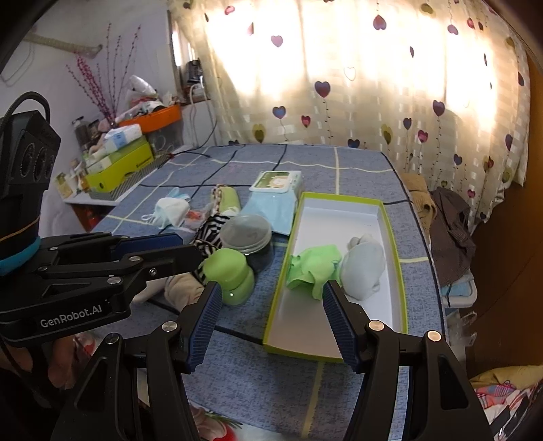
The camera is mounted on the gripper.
Need depth of the green plastic bottle at x=231, y=271 from the camera. Answer: Around 22.9 cm.
Need depth of the face mask at x=171, y=209 from the camera. Answer: Around 37.7 cm.
Need depth of the wet wipes pack at x=275, y=193 from the camera. Answer: Around 32.2 cm.
Need depth of the striped sock at x=209, y=234 from the camera. Answer: Around 32.9 cm.
